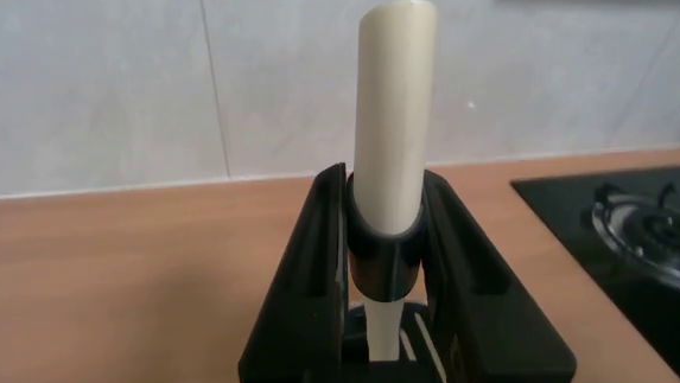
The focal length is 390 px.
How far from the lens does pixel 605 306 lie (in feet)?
1.521

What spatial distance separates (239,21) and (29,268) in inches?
16.53

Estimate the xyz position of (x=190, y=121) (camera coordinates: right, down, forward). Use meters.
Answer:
(-0.237, -0.111, 0.621)

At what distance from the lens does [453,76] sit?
0.670 meters

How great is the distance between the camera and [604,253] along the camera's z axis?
1.759 feet

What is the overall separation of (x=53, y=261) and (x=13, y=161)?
0.213 metres

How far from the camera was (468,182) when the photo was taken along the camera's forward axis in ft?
2.299

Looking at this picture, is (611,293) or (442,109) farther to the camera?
(442,109)

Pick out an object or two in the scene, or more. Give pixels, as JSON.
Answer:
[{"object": "knife", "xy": [392, 110]}]

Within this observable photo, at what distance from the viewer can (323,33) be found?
57.6 centimetres

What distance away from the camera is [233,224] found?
58.3cm

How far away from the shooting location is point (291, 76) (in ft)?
2.004

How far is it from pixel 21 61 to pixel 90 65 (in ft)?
0.256

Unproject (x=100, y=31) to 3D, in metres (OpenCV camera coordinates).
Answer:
(-0.313, -0.210, 0.512)

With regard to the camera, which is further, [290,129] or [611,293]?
[290,129]

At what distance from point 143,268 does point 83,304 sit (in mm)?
74

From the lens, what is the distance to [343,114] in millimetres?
663
